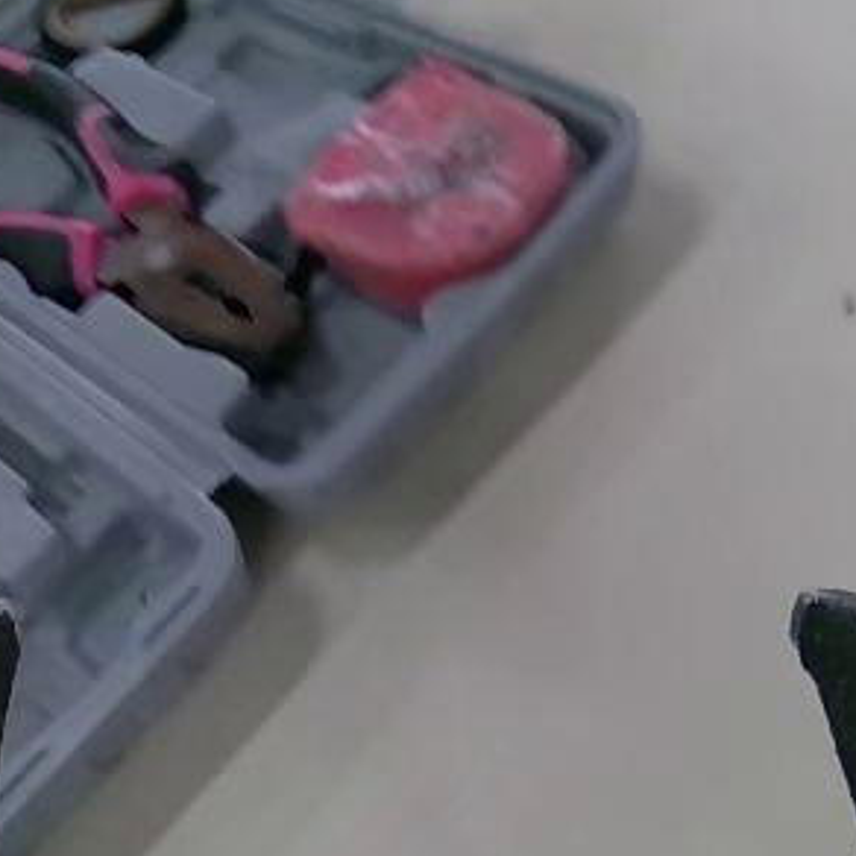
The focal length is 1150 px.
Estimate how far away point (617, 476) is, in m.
0.231
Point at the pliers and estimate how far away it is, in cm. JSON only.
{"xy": [174, 268], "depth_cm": 27.4}
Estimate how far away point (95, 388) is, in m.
0.260
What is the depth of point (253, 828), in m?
0.214
